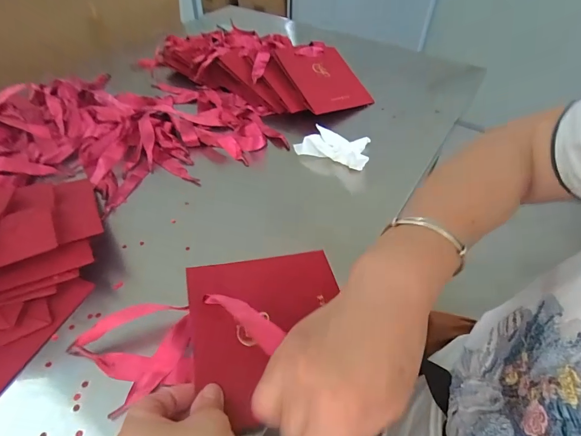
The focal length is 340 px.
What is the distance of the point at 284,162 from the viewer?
52.6 centimetres

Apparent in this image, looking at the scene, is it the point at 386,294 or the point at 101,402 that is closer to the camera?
the point at 386,294

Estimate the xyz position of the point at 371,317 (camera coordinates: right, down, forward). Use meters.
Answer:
(0.049, 0.060, 0.206)

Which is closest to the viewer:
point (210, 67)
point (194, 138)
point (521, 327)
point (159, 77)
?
point (521, 327)

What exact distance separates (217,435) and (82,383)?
15.9 centimetres

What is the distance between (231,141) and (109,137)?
0.567 ft

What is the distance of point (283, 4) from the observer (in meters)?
2.323

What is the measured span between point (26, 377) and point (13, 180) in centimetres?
25.3

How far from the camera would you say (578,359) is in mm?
190

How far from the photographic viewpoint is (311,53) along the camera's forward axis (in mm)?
597

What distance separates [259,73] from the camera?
56.3cm

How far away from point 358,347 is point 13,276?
299 millimetres

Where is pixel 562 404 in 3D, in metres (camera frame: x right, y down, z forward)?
(0.157, 0.107, 0.195)

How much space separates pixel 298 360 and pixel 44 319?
0.250 m

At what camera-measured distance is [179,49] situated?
2.070 ft

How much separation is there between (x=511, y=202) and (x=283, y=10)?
2.626 m

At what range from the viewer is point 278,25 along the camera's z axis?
0.904 meters

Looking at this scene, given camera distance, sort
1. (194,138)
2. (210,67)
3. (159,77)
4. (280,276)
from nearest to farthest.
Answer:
(280,276)
(194,138)
(210,67)
(159,77)

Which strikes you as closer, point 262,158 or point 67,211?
point 67,211

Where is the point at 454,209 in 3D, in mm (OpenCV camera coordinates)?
(136, -7, 282)

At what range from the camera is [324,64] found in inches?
23.55

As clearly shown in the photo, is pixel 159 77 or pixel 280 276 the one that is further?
pixel 159 77

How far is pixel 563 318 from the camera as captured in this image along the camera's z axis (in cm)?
20.4
